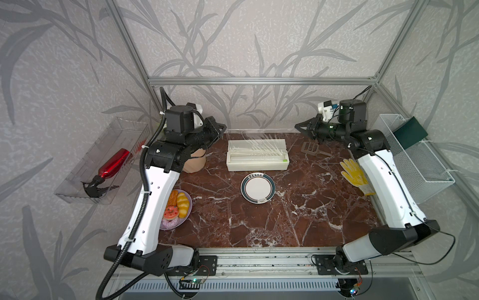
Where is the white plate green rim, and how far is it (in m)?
(258, 187), 0.975 m
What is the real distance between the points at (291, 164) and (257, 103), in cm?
41.4
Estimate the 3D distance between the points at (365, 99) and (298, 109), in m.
0.371
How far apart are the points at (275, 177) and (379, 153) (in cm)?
61.4
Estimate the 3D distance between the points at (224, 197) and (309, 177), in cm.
47.7
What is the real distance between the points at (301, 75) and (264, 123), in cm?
37.4
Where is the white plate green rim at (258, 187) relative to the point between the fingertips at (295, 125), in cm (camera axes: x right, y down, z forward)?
-12.8, 28.9, 29.4
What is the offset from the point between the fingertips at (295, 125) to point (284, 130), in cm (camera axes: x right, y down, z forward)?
-4.2, 1.7, -1.2
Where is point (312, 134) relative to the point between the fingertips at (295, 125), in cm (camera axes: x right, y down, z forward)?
3.7, 4.0, -7.7
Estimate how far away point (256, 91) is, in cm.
103.4
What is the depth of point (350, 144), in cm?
48.8
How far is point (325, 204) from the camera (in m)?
0.925
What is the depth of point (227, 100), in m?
1.078
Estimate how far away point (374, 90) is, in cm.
96.8
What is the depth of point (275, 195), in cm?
95.2
